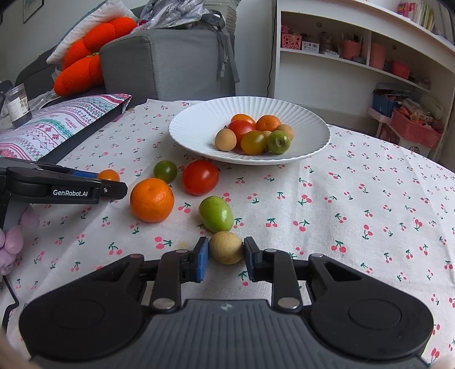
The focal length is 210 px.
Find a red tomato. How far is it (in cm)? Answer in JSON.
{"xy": [200, 176], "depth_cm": 20.5}
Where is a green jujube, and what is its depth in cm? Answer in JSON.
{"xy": [216, 213], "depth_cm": 17.1}
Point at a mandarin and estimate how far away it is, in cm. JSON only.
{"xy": [152, 200], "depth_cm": 17.3}
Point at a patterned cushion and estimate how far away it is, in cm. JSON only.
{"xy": [57, 122], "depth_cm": 30.0}
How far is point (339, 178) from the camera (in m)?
0.236
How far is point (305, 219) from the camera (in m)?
0.194
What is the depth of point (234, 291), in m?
0.139
